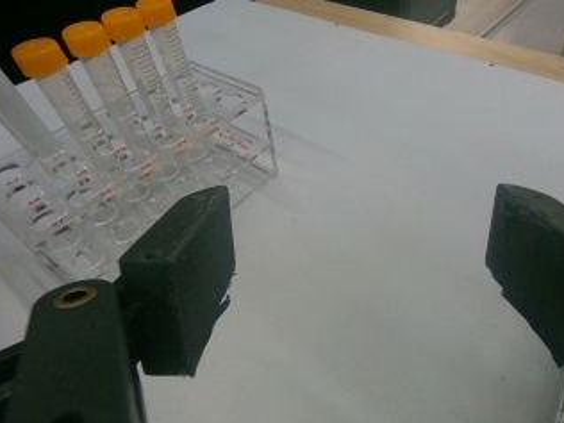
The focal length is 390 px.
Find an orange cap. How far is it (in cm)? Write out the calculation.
Position in the image: (38, 54)
Edge pixels: (19, 66), (59, 46)
Apparent size = sqrt((59 - 19)**2 + (66 - 46)**2) = 45 px
Actual size ~ 2.1 cm
Distance from the camera = focal length * actual size / apparent size = 390 * 2.1 / 45 = 18.2 cm
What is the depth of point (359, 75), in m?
0.40
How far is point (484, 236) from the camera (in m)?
0.26
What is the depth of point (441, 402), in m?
0.19
